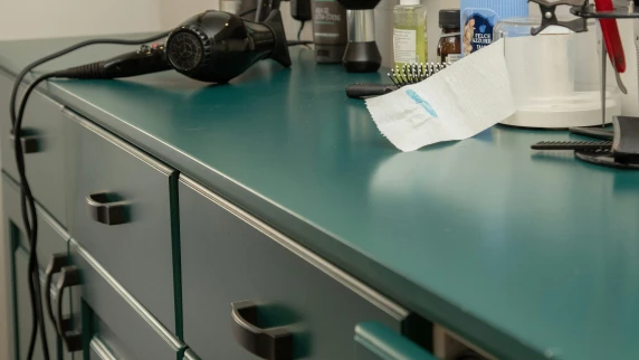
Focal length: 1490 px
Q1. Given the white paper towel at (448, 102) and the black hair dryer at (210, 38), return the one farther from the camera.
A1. black hair dryer

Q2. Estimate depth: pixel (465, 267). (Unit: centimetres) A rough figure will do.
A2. 96

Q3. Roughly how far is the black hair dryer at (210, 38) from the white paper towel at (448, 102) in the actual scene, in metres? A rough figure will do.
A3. 0.38

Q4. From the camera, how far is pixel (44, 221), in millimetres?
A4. 1738

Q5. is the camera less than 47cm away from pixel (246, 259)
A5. no

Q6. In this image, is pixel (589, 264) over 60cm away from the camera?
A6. yes

